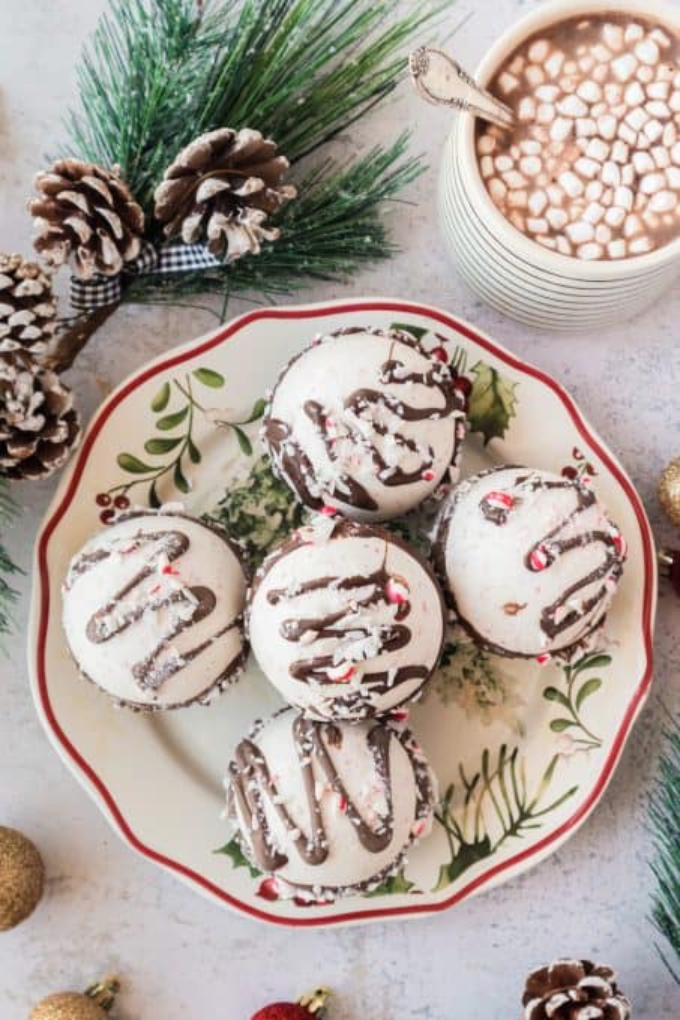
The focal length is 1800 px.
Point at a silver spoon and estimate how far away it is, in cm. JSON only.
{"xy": [455, 87], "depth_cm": 60.1}
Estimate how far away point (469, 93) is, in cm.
60.5
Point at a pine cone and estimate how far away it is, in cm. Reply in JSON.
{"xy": [224, 192], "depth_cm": 60.2}
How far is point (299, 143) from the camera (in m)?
0.649
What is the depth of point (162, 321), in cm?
67.0
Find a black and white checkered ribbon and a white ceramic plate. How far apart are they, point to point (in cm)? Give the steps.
Black and white checkered ribbon: at (138, 267), depth ≈ 63.7 cm
White ceramic plate: at (470, 701), depth ≈ 66.2 cm
Offset in the image plane ≈ 19.6 cm
Depth offset = 66.2 - 63.7 = 2.5 cm
Straight-line distance = √(offset in the image plane² + depth offset²) = √(19.6² + 2.5²) = 19.8 cm
